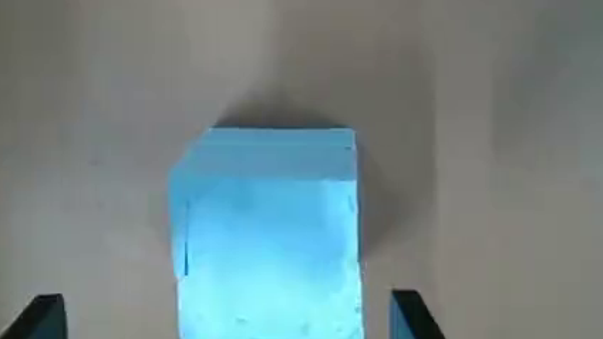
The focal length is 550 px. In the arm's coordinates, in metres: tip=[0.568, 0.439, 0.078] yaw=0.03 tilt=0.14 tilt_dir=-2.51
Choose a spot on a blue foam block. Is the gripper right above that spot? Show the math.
Blue foam block: at (269, 241)
Going straight down, the gripper lands at: (236, 286)
Error right in the picture ≈ 0.009 m
Error up in the picture ≈ 0.015 m
Picture right, in the arm's axes = (cos(yaw), sin(yaw)) = (cos(0.03), sin(0.03)) = (1.000, 0.030)
Picture up, in the arm's axes = (-sin(yaw), cos(yaw)) = (-0.030, 1.000)
Move = error right · picture right + error up · picture up = 0.009 · (1.000, 0.030) + 0.015 · (-0.030, 1.000) = (0.009, 0.015) m
Target = tip + move = (0.568, 0.439) + (0.009, 0.015) = (0.577, 0.454) m
Length of the move = √(0.009² + 0.015²) = 0.017 m
Lined up (within 0.02 m)? 0.017 < 0.02, so yes
